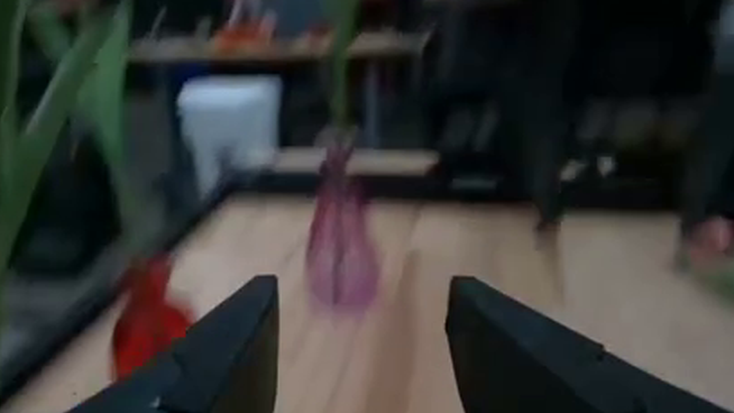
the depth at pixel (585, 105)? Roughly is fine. 0.28 m
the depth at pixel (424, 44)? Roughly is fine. 2.63 m
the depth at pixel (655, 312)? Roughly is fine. 0.49 m
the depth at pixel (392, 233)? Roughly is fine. 0.64 m
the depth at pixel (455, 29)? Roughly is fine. 2.45 m
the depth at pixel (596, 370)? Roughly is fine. 0.07 m
